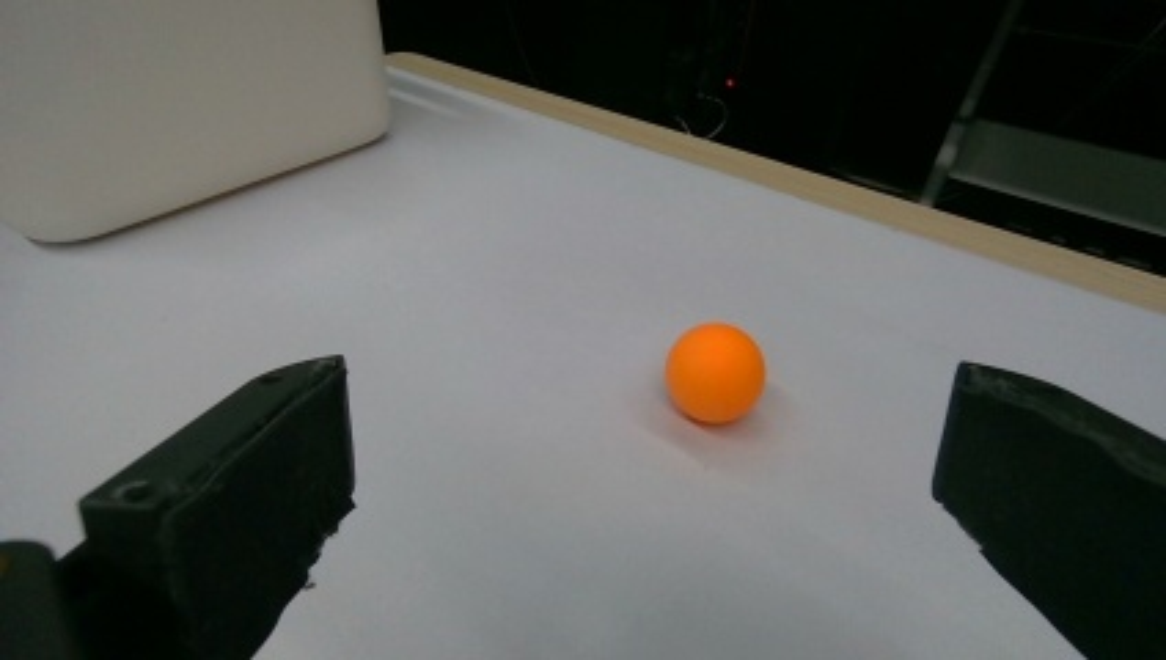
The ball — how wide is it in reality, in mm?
38 millimetres.

